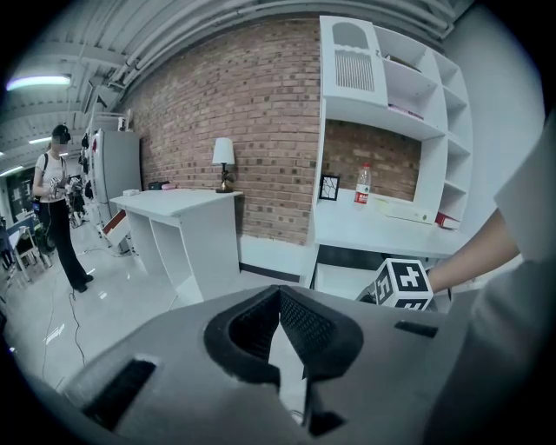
Operator: Tell me the distance from the viewpoint to point 315,282. Give it in m. Use a full sentence.
Robot: The camera depth at point 315,282 is 0.326 metres.
Operator: How far away from the viewer does point 187,174 sit, in m? Use a full sentence.
Robot: Point 187,174 has a depth from the camera of 1.069 metres.
Operator: Would you say the lamp near 225,160 or point 206,177 is farther from the camera? Use a full sentence.
Robot: In terms of distance to the camera, between the lamp near 225,160 and point 206,177 the larger belongs to point 206,177.
